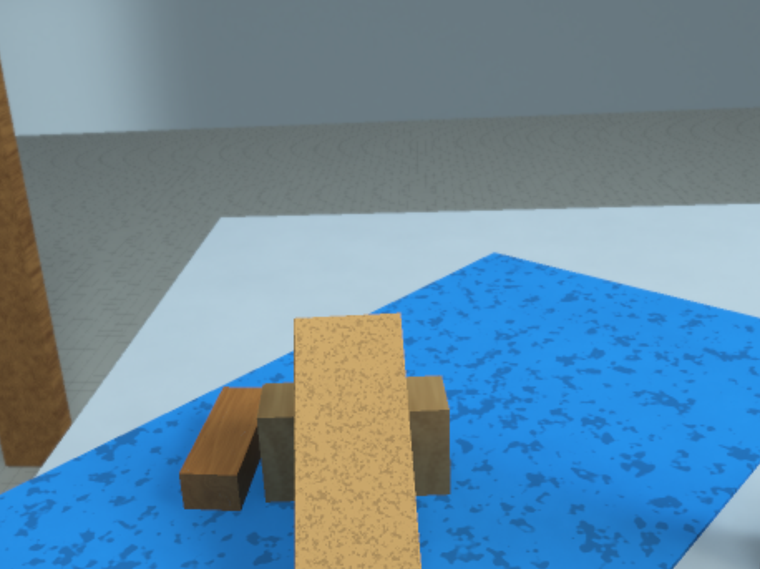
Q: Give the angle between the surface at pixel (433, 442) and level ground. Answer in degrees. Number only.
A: 90
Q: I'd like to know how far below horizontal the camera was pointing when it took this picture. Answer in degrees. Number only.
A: 23
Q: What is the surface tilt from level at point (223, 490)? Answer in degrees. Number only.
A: 90
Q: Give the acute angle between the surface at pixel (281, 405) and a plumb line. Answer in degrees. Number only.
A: 90
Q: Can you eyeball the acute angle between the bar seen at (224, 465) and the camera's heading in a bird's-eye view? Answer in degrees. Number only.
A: 6
